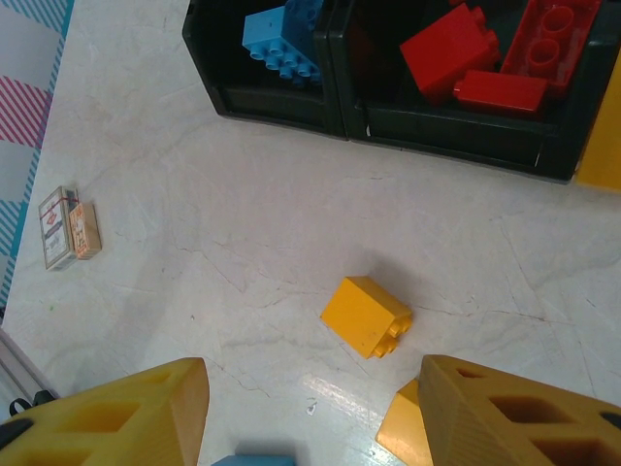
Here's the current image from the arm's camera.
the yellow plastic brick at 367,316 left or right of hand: right
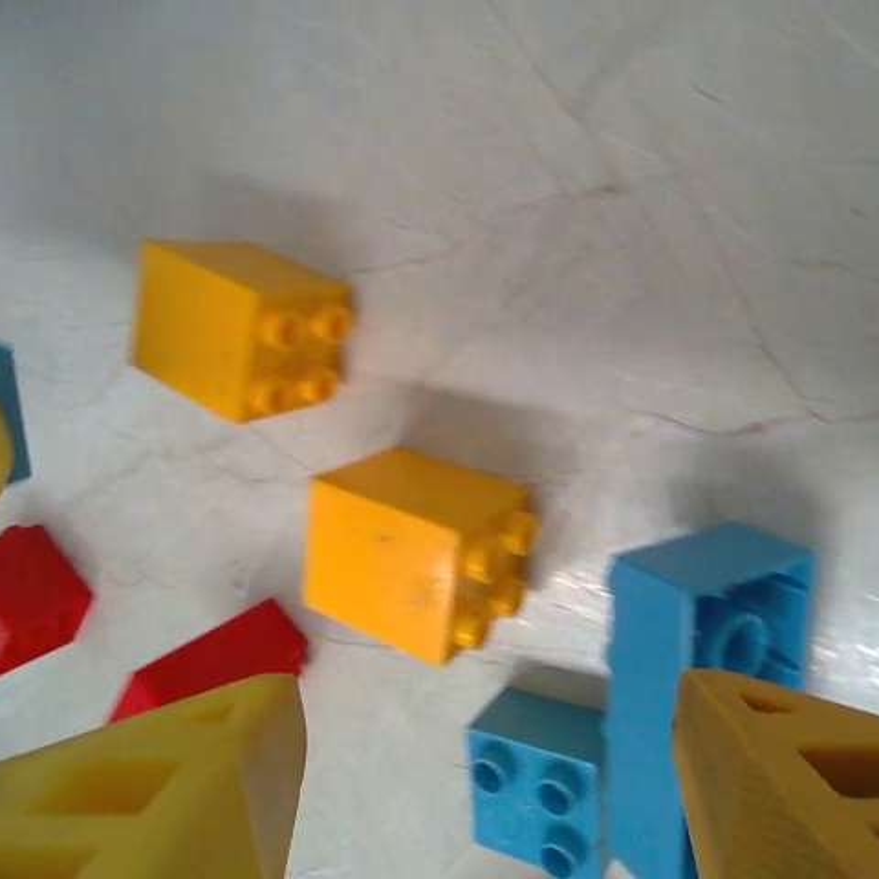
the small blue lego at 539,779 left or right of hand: right
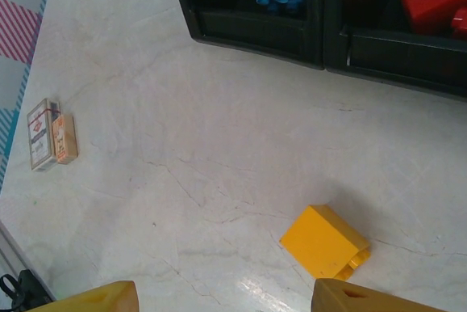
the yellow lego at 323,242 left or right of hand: right
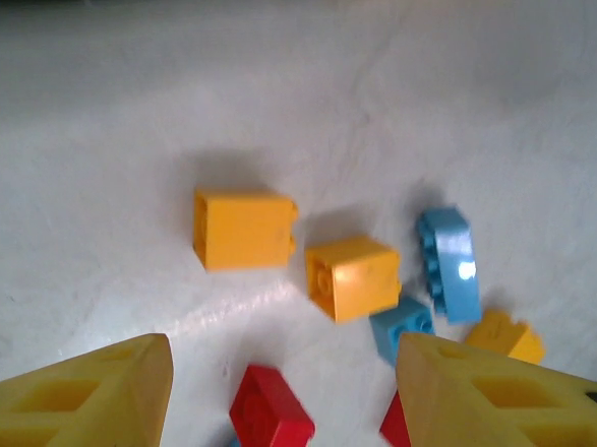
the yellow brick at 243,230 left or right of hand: left
